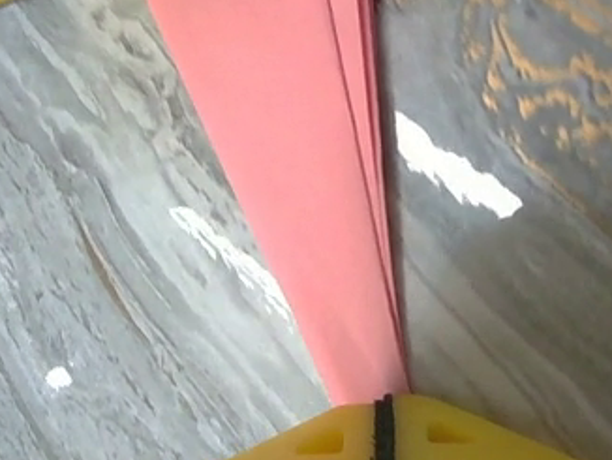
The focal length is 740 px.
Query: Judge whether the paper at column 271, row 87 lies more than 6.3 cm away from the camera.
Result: yes
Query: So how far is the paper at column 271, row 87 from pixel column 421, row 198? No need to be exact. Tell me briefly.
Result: Somewhere around 2 cm.
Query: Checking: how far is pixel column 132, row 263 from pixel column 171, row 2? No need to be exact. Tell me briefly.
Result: Around 5 cm, point to point.
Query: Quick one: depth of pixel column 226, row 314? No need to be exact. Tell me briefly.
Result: The camera is 11 cm from pixel column 226, row 314.
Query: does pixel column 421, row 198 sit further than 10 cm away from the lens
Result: no
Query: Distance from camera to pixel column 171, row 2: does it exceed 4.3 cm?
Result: yes
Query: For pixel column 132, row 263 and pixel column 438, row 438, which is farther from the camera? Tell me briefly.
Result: pixel column 132, row 263
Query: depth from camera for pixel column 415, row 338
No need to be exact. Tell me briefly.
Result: Maybe 9 cm.
